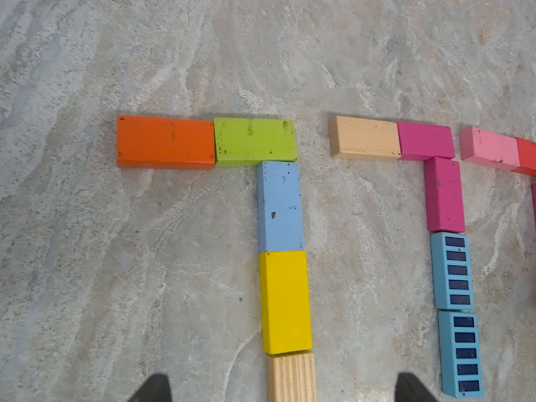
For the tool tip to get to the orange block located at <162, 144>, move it 3.1in to the left, 0.2in up and 6.1in forward.
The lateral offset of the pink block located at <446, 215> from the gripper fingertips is 5.4in to the right.
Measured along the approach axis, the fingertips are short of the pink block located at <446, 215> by 7.8in.
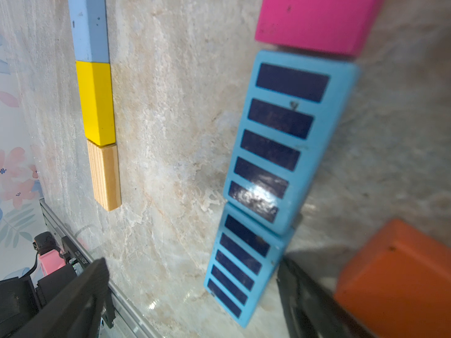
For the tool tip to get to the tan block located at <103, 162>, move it 3.2in to the left, 0.1in up and 3.6in forward.
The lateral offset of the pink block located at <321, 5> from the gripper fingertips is 1.3in to the right.
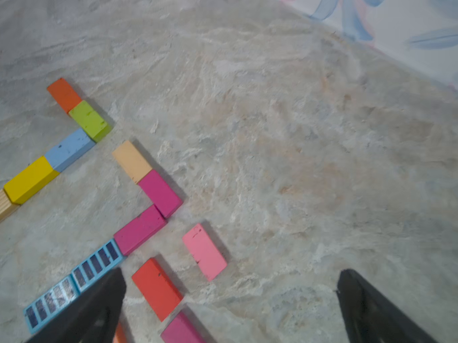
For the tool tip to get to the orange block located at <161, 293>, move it 3.5in to the left, 6.7in down and 4.2in forward.
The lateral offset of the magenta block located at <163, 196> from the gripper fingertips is 3.9in to the left.
